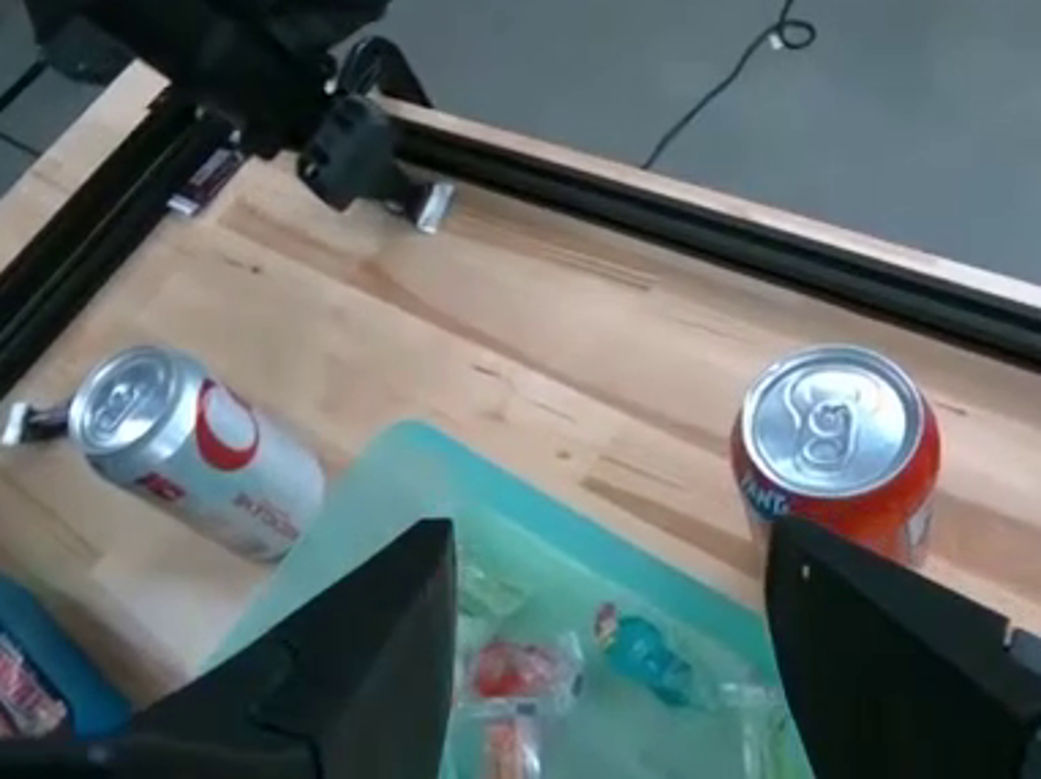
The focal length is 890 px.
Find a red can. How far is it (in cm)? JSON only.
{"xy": [837, 458], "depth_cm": 26.9}
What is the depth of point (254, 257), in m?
0.589
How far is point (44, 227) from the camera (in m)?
0.648
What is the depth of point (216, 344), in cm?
55.9
